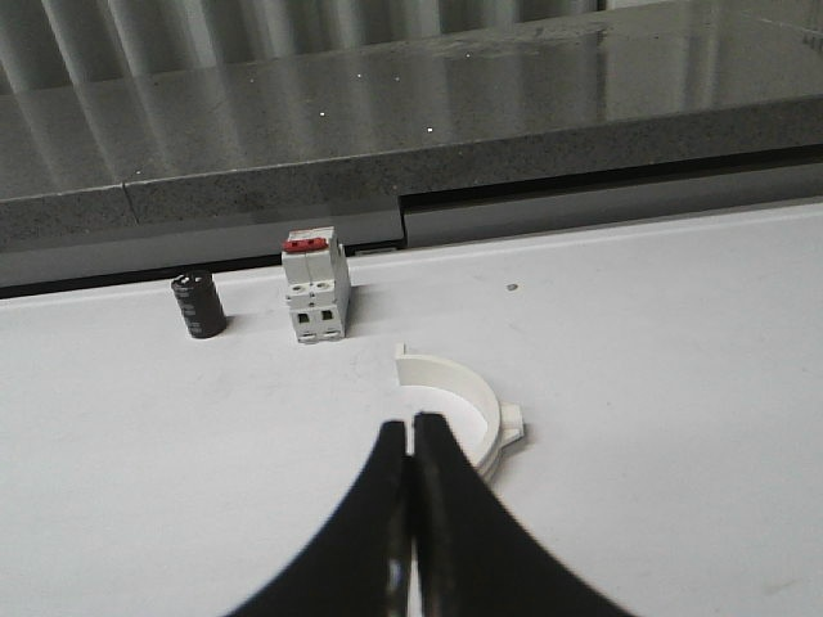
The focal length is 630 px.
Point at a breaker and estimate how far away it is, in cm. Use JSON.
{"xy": [315, 266], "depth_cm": 45.6}
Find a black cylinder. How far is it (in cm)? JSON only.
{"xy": [193, 288], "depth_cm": 47.7}
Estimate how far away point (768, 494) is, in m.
0.30
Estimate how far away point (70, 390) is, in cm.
45.8
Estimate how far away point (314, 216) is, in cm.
57.1
